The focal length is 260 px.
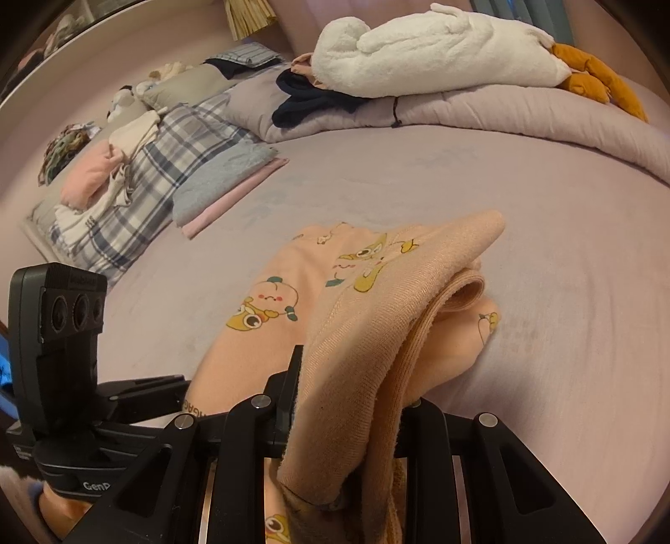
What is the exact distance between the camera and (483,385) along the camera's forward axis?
0.120 m

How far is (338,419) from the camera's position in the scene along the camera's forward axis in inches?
2.38

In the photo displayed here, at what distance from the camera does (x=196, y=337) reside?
23.2 centimetres

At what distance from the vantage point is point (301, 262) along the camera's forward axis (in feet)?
0.572

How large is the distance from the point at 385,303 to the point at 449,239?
30mm

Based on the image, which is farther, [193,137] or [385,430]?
[193,137]

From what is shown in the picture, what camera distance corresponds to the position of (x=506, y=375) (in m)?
0.117

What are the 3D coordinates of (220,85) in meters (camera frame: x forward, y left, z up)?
(0.693, 0.437, 0.757)

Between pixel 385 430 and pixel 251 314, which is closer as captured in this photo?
pixel 385 430

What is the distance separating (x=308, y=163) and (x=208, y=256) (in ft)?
0.754

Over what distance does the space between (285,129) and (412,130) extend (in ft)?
1.084

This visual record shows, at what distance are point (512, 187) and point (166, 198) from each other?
2.193ft

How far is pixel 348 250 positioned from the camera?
16.8 cm

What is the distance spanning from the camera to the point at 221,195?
0.407 meters

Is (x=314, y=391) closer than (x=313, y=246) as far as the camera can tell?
Yes

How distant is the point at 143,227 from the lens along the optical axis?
48.3cm

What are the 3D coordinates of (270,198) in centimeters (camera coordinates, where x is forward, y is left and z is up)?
(37.5, 10.0, 13.3)
